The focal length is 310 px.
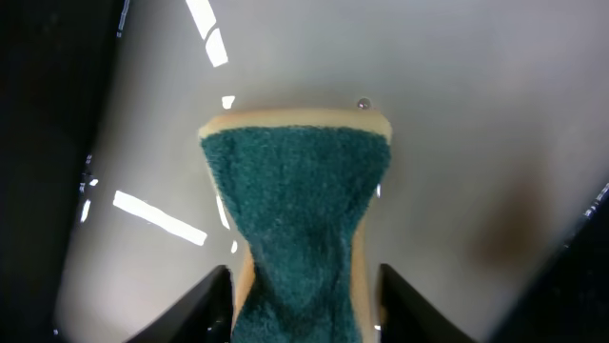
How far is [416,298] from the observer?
0.071m

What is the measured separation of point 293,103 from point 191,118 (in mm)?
36

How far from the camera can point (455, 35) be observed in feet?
0.321

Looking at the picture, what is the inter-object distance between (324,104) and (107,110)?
7.6 centimetres

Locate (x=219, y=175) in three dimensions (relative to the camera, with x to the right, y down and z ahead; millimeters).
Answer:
(-22, 1, 81)

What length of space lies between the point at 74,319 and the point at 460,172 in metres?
0.170

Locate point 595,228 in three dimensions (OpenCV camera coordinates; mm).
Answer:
(106, 20, 112)

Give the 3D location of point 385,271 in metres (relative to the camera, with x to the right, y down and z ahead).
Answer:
(0.023, 0.028, 0.087)

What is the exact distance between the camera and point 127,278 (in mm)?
127

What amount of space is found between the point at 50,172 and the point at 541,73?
16.2 cm

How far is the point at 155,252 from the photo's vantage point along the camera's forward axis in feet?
0.405

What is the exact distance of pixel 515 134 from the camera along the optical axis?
10.6 cm

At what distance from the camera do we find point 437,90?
0.337 feet

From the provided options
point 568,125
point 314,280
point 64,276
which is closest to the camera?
point 314,280

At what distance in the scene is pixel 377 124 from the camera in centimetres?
10.0

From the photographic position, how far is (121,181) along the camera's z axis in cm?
11.5

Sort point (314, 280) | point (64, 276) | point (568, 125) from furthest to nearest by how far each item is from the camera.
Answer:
1. point (64, 276)
2. point (568, 125)
3. point (314, 280)

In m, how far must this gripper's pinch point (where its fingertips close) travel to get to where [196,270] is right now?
0.053

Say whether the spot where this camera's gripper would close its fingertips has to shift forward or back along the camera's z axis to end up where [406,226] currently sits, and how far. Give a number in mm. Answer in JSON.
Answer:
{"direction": "forward", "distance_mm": 21}

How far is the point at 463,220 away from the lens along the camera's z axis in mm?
115

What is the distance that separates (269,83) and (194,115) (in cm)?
2.9

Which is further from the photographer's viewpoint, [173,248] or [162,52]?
[173,248]

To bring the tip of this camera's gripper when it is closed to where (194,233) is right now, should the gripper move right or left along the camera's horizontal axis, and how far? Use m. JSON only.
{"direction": "left", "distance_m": 0.042}

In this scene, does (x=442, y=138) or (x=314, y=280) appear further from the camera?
(x=442, y=138)

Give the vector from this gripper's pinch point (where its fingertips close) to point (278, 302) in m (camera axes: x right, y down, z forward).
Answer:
(-0.006, 0.002, -0.012)

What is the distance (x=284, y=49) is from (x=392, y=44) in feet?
0.115

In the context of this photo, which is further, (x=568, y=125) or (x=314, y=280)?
(x=568, y=125)
